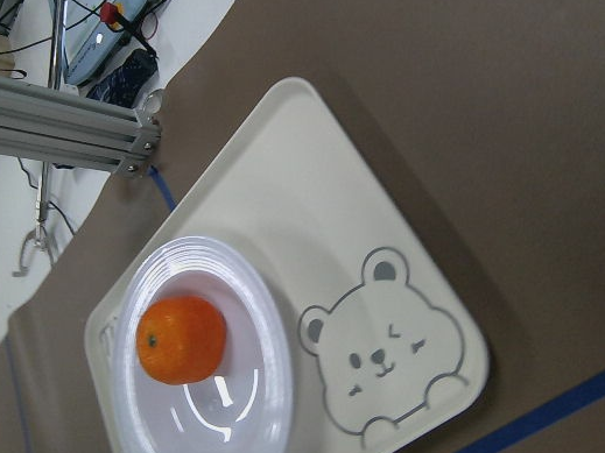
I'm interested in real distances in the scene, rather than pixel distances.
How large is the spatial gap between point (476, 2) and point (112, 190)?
0.414 metres

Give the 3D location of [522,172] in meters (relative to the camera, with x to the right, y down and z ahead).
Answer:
(0.122, -0.030, 0.304)

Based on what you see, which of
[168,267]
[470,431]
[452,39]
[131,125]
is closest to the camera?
[470,431]

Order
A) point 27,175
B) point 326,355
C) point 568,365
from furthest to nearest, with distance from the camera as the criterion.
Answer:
1. point 27,175
2. point 326,355
3. point 568,365

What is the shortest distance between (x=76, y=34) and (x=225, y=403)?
0.661m

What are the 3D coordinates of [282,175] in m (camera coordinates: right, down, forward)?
(-0.016, -0.040, 0.421)

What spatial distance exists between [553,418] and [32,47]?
107.8 cm

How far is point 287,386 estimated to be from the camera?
39.2cm

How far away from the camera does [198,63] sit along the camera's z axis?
499mm

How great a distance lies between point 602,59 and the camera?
0.924 ft

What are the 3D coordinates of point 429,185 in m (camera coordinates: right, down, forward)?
(0.080, -0.026, 0.341)

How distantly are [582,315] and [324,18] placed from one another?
270mm

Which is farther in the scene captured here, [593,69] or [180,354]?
[180,354]

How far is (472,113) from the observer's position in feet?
1.066

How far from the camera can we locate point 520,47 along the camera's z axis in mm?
309

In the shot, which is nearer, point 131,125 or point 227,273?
point 227,273

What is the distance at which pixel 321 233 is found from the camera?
1.285 ft

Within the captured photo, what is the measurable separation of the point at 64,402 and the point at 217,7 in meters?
0.505

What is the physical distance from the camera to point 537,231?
297 mm

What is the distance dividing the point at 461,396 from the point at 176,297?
24.3 cm

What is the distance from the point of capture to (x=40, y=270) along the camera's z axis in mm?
923

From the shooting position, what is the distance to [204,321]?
0.431m

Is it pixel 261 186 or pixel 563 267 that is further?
pixel 261 186
